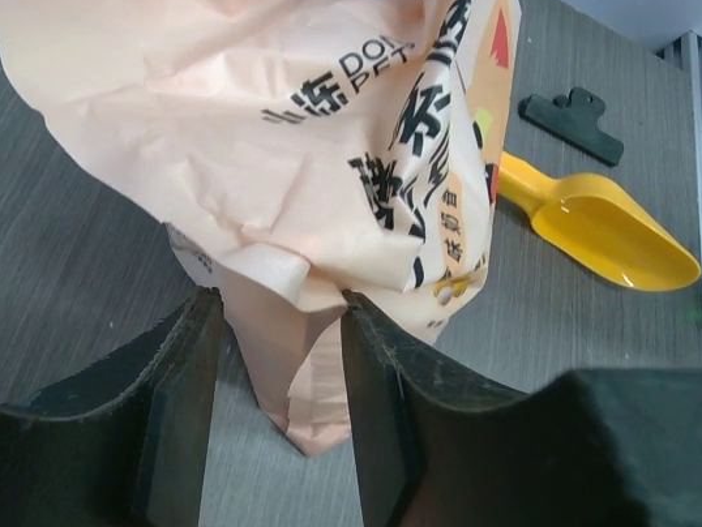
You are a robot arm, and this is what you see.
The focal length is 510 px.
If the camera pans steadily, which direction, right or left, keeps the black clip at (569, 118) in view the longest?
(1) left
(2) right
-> 2
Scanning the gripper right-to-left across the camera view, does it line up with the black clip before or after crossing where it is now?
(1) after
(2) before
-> 2
